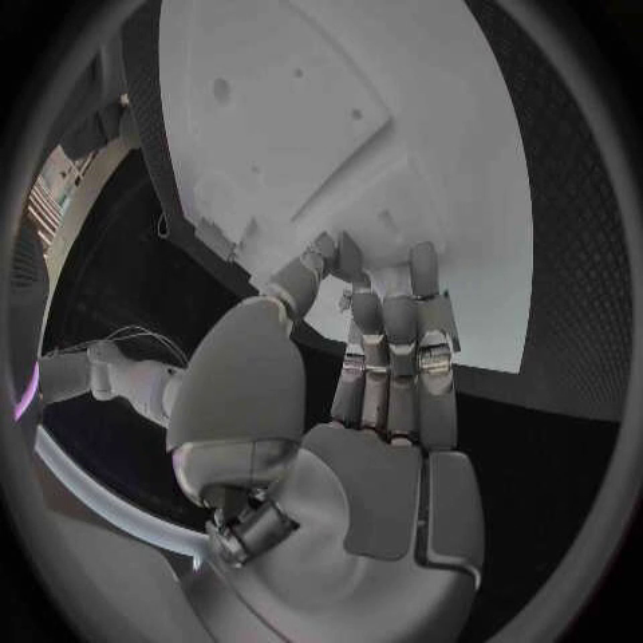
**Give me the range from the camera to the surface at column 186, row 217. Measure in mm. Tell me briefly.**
Roughly 260 millimeters.

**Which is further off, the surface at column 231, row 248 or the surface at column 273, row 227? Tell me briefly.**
The surface at column 231, row 248 is further away.

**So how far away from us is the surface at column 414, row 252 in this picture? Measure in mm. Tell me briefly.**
Around 97 millimeters.

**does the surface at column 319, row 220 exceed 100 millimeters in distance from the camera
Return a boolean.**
true

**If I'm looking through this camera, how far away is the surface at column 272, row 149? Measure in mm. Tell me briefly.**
Approximately 93 millimeters.

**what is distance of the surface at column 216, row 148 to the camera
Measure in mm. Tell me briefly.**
Maybe 107 millimeters.

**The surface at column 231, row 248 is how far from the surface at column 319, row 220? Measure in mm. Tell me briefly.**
My estimate is 158 millimeters.

